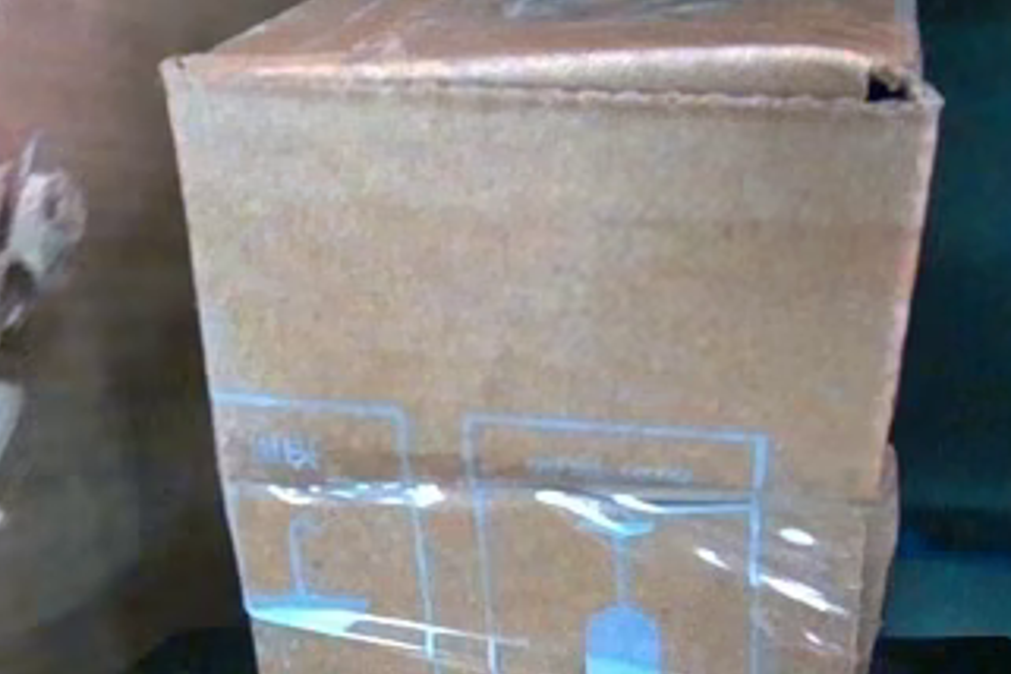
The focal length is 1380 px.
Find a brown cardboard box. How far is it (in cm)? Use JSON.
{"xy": [552, 162], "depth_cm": 10.2}
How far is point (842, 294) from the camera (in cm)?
10.4
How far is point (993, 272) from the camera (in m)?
0.291
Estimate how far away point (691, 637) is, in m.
0.122
